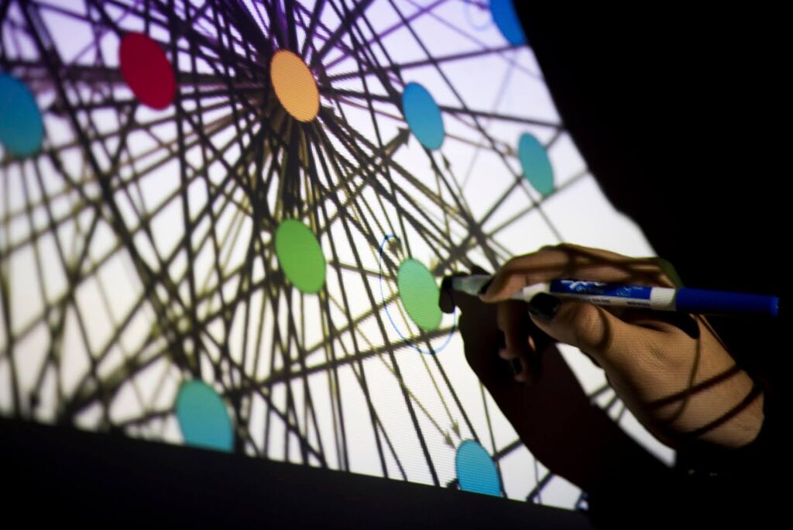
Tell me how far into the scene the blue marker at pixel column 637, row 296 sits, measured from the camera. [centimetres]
Its depth is about 35.8 centimetres.
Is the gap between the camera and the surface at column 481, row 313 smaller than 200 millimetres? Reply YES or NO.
NO
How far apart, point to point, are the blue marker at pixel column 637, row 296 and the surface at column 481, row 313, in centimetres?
I'd say 8.8 centimetres.
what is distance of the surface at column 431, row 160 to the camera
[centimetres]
Its depth is about 43.5 centimetres.
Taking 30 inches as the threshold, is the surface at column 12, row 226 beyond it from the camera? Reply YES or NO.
NO
